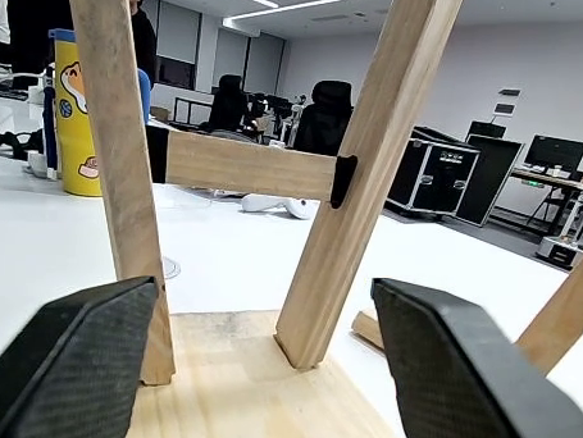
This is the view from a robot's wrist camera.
Question: Distance from camera: which is greater, the spot at pixel [381, 89] or the spot at pixel [103, 186]? Tell me briefly.
Answer: The spot at pixel [381, 89], I'd say.

Question: Does the spot at pixel [400, 83] appear deeper in the image than the spot at pixel [141, 226]? (Y/N)
Answer: Y

Question: What's the distance from my viewpoint to the spot at pixel [35, 215]? Tell me briefly.
Answer: 17.1 inches.

Question: What's the spatial distance between the spot at pixel [35, 215] and the spot at pixel [400, 83]? Answer in a sentence.
Answer: I'd say 16.6 inches.

Question: How far are the spot at pixel [103, 186] and the spot at pixel [141, 226] from each other? Tell me briefly.
Answer: Around 0.9 inches.

Question: Camera distance of the spot at pixel [123, 59]? Answer in a sentence.
Answer: The spot at pixel [123, 59] sits about 5.9 inches away.

